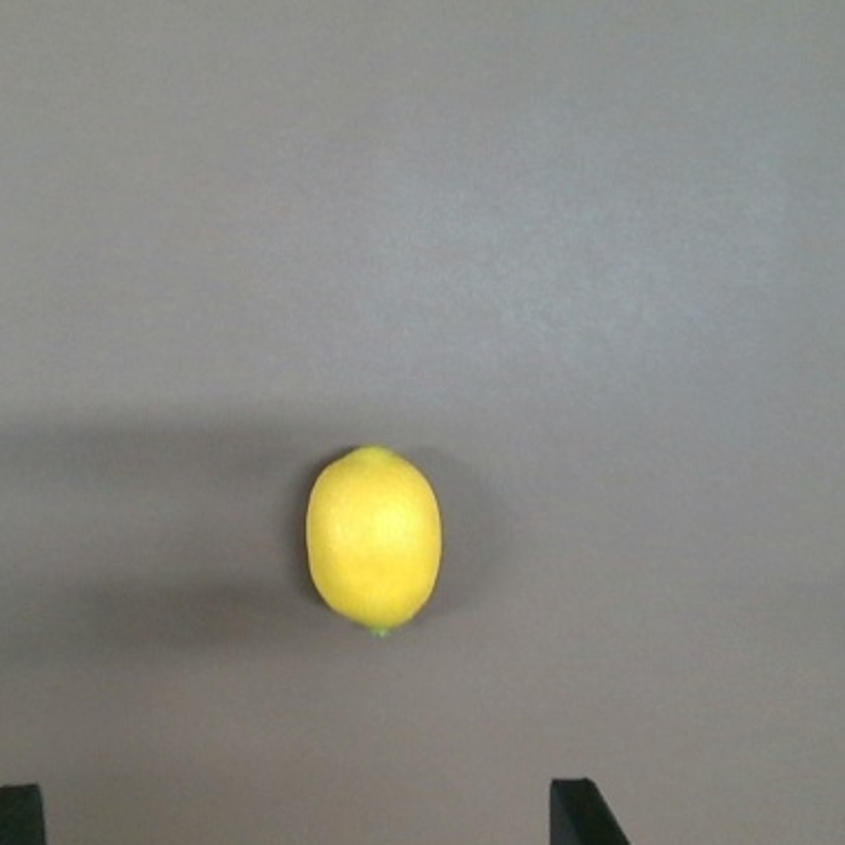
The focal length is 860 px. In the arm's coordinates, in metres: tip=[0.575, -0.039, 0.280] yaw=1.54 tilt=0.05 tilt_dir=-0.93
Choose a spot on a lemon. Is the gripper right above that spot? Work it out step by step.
Lemon: at (373, 511)
Where the gripper would land: (346, 539)
Error right in the image ≈ 0.013 m
Error up in the image ≈ 0.012 m
Image right, in the arm's axes = (cos(yaw), sin(yaw)) = (cos(1.54), sin(1.54)) = (0.031, 1.000)
Image up, in the arm's axes = (-sin(yaw), cos(yaw)) = (-1.000, 0.031)
Move = error right × image right + error up × image up = 0.013 × (0.031, 1.000) + 0.012 × (-1.000, 0.031) = (-0.012, 0.013) m
Goal = tip + move = (0.575, -0.039) + (-0.012, 0.013) = (0.563, -0.026) m
Distance to move = √((-0.012)² + 0.013²) = 0.018 m
Lined up (within 0.02 m)? 0.018 < 0.02, so yes
